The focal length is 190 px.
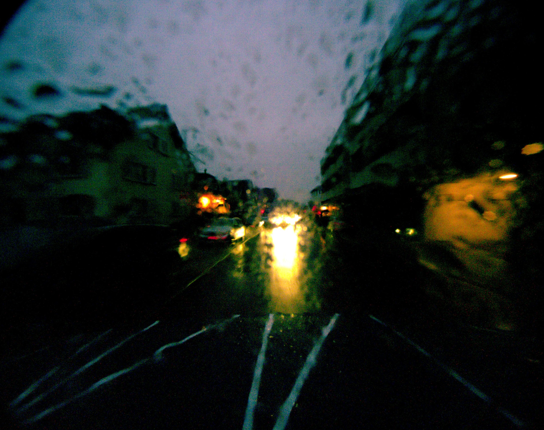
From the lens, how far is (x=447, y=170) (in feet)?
24.6

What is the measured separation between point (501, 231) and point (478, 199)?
1993 mm

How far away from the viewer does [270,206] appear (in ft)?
221

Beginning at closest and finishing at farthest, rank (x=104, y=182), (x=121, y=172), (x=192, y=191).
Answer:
1. (x=104, y=182)
2. (x=121, y=172)
3. (x=192, y=191)

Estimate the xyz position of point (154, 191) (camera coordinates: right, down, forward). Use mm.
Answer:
(-8983, -1768, 14758)

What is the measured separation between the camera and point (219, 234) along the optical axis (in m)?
9.65

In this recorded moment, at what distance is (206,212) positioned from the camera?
19.2 m

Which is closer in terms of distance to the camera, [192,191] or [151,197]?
[151,197]

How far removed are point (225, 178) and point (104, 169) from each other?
93.8 feet

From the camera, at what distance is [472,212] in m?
9.72

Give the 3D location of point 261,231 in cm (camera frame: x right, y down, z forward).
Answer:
(-107, 174, 1962)

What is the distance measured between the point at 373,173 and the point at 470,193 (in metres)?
4.65

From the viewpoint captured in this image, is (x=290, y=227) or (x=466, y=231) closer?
(x=466, y=231)

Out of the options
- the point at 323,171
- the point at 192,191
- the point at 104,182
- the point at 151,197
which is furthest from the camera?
the point at 323,171

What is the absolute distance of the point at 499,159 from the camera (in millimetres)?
6422

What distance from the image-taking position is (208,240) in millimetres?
9536

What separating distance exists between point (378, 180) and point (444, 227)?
3997 millimetres

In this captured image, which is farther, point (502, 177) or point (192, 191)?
point (192, 191)

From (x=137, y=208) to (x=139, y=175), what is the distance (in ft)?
7.79

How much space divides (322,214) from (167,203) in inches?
1782

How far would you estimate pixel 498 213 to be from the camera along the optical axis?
9.62 metres

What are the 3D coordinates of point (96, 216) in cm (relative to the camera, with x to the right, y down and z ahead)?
(-1020, 7, 1119)

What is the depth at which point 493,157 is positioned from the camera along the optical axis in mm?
6589
